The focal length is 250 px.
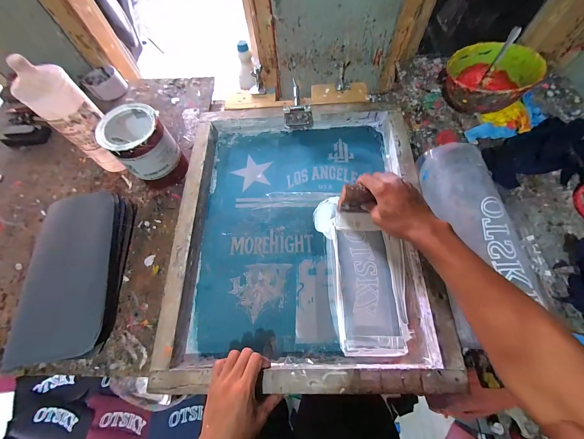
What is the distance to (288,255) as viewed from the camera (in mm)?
472

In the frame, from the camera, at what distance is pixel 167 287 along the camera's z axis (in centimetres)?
42.2

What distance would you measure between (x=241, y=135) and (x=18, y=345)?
1.841 feet

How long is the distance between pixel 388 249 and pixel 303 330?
213mm

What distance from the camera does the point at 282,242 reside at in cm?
48.2

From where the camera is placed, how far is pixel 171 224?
0.514 metres

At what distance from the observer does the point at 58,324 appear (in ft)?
1.448

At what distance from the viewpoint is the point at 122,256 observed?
48.2cm

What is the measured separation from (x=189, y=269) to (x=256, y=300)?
0.131 metres

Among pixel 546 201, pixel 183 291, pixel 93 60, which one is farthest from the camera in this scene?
pixel 93 60

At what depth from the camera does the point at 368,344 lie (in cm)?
40.5

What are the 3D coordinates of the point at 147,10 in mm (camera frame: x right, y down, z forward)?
(-979, -1414, 1676)

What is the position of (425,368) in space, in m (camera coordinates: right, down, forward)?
(0.190, 0.212, 0.352)

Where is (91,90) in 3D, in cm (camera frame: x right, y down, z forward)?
(-51.5, -33.1, 63.5)

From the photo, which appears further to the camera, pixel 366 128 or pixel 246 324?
pixel 366 128

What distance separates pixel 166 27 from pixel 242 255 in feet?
6.960

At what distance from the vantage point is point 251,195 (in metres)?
0.531

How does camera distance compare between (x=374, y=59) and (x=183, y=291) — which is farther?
(x=374, y=59)

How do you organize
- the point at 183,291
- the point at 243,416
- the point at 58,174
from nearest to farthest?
the point at 243,416 → the point at 183,291 → the point at 58,174

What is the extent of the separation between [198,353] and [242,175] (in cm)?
35.0

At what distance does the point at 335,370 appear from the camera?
361mm

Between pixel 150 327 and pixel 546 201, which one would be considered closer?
pixel 150 327

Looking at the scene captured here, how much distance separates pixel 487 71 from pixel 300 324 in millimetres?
690
